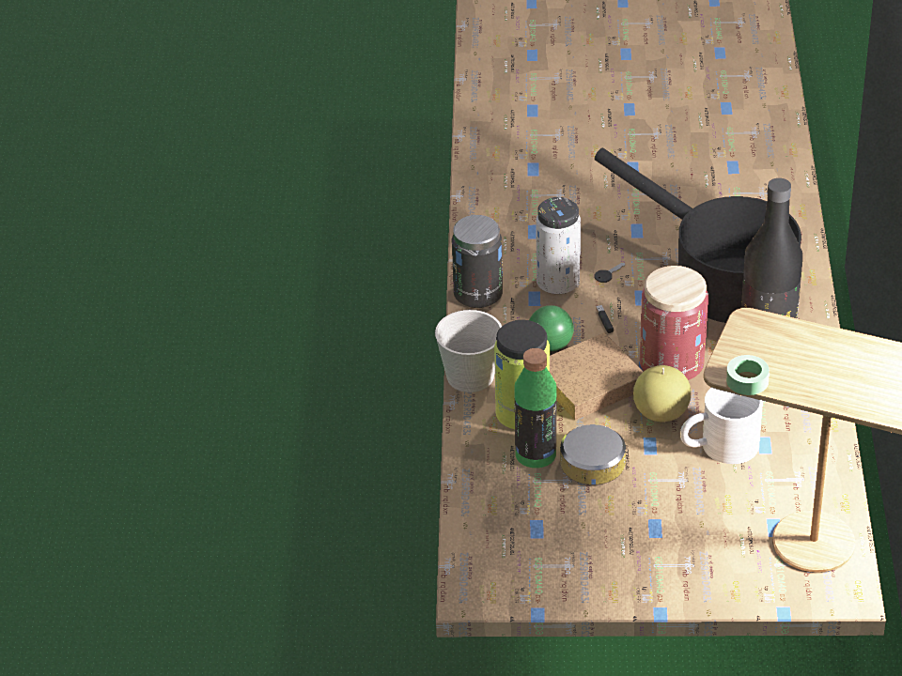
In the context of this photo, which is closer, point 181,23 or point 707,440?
point 707,440

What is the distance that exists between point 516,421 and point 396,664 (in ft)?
3.291

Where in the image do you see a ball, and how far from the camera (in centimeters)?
(554, 326), 322.2 centimeters

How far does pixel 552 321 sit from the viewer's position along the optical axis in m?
3.223

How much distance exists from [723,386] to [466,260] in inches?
24.13

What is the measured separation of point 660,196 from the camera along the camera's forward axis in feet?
11.007

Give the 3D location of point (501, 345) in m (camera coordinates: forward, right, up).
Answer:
(3.066, 0.065, -0.009)

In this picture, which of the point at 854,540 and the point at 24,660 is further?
the point at 24,660

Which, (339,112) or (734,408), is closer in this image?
(734,408)

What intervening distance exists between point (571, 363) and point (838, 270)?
5.249 ft

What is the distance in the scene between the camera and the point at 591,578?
2.946 metres

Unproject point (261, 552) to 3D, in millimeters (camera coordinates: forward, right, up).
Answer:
(4149, -332, -376)

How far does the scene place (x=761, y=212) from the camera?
11.031ft

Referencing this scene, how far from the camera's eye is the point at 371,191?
4.912 metres

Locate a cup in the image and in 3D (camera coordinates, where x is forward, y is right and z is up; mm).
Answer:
(468, 348), at (3241, 24, -15)

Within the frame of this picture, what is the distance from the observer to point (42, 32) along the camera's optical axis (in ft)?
17.672

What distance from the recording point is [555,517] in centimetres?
302.7

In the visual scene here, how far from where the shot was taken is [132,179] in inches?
195.44

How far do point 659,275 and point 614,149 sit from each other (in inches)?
19.38
